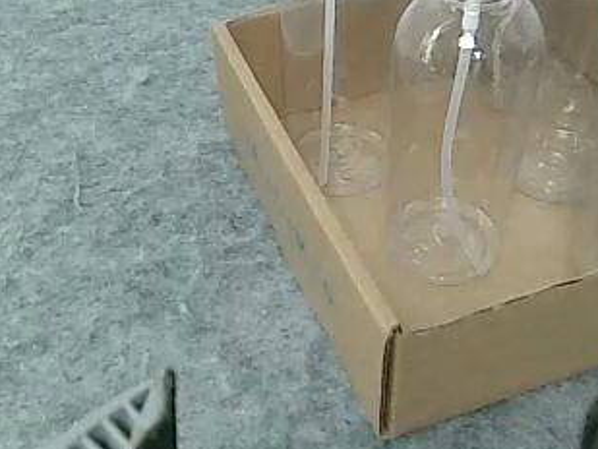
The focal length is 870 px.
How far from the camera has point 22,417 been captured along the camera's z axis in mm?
244

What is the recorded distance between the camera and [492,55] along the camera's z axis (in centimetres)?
23.6

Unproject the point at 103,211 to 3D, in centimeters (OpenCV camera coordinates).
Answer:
(-6.7, -0.4, 29.6)

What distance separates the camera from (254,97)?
10.60 inches

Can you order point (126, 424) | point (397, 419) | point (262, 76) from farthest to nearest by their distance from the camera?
point (262, 76) → point (397, 419) → point (126, 424)

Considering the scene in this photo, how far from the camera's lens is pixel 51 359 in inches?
10.06

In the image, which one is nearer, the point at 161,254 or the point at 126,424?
the point at 126,424

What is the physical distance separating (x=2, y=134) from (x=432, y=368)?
195 millimetres

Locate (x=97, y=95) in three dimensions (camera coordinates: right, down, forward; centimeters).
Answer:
(-7.9, -5.0, 34.2)

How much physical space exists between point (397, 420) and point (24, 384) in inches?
4.27

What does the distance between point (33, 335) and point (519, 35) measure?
0.16 metres

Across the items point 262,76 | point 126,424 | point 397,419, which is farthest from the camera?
point 262,76

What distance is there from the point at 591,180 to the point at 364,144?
76 mm

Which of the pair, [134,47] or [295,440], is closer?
[295,440]

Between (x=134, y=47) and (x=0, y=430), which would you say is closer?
(x=0, y=430)

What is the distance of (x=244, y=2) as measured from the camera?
0.38m

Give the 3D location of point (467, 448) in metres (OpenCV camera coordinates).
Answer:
(0.044, 0.059, 0.230)

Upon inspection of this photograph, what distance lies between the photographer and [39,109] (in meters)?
0.34

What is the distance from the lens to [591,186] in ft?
0.88

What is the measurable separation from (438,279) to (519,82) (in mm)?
63

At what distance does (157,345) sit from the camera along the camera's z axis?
0.841 ft

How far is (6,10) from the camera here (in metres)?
0.39

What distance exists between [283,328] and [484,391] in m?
0.06
